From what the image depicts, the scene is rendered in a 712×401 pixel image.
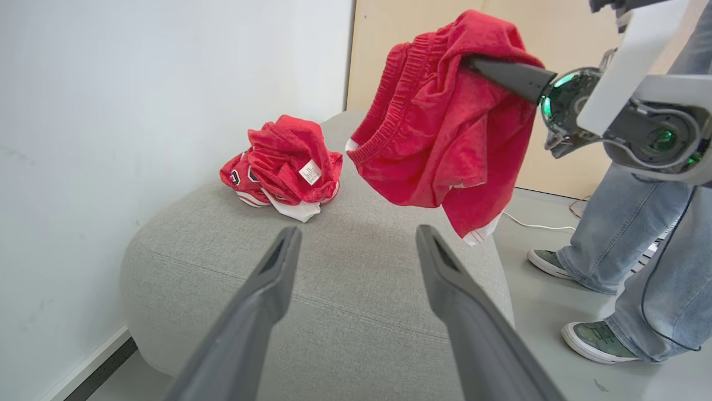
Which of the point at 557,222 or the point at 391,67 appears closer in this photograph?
the point at 391,67

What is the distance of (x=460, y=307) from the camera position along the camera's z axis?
0.073 m

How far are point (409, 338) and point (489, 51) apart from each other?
0.932ft

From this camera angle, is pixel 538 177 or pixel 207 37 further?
pixel 538 177

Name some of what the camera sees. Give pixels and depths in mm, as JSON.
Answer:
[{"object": "grey seat", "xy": [327, 292], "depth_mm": 334}]

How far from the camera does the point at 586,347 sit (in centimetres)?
66.7

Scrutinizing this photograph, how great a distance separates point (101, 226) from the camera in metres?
0.453

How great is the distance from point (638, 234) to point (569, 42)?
1.004 m

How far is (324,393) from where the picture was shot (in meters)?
0.336

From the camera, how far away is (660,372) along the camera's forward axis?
65.5cm

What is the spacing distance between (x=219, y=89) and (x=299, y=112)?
1.479 feet

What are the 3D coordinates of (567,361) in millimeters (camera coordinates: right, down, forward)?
(517, 394, 668)

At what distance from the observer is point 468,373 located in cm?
6.6

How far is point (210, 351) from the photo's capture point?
0.197ft

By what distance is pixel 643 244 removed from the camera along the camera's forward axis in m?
0.754

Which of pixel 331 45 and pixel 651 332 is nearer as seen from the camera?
pixel 651 332

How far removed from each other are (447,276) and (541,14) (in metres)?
1.674

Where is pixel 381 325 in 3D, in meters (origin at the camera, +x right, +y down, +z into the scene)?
(0.028, 0.142, 0.315)
